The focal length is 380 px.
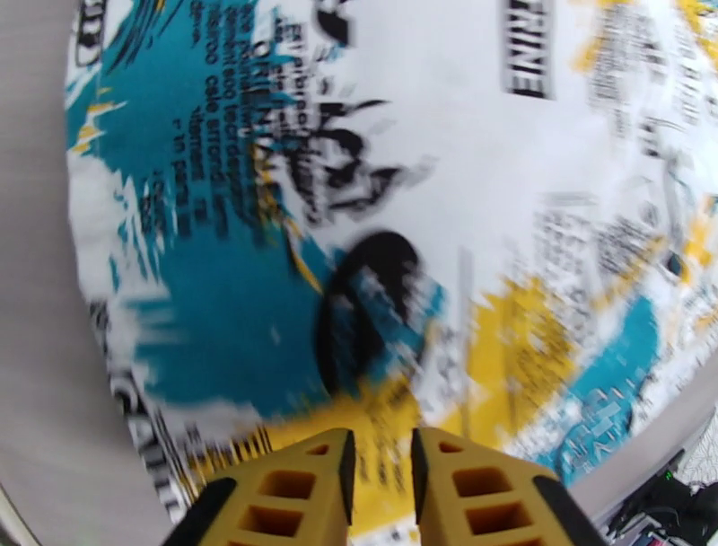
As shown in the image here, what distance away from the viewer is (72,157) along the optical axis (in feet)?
0.20

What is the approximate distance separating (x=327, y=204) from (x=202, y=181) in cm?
2.9

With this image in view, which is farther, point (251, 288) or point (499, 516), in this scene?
point (251, 288)

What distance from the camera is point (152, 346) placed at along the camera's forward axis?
0.255 ft

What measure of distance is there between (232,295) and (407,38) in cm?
7.7

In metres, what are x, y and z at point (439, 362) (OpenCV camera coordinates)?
(0.021, 0.028, 0.109)

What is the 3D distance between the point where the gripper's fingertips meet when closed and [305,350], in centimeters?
3.3

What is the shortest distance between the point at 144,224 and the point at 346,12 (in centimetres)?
6.9

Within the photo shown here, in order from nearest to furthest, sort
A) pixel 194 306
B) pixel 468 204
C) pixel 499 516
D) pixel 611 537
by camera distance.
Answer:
pixel 499 516
pixel 194 306
pixel 468 204
pixel 611 537

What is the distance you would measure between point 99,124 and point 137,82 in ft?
0.04

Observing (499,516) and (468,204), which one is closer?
(499,516)

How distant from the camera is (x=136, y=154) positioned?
67mm

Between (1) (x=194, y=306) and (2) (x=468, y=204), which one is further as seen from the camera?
(2) (x=468, y=204)

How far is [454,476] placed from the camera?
0.07 meters

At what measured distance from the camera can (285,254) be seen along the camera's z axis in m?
0.09

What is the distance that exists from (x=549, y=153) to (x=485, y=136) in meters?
0.03

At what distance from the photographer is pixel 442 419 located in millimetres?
116

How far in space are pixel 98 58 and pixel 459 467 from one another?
120 millimetres

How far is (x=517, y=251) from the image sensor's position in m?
0.11

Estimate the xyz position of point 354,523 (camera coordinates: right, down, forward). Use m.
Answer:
(-0.005, 0.094, 0.114)

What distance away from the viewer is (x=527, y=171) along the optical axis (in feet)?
0.35

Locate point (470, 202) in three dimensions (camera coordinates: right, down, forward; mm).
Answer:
(28, -18, 101)

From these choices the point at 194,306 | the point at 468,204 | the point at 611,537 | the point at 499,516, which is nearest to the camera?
the point at 499,516

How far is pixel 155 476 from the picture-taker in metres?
0.08

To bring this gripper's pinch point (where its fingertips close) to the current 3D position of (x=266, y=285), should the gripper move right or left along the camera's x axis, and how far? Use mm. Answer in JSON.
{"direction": "left", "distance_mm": 26}

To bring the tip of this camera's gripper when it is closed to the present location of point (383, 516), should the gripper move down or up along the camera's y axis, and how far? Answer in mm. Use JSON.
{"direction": "down", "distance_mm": 45}

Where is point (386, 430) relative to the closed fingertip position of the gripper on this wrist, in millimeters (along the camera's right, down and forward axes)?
(3, 2, 18)
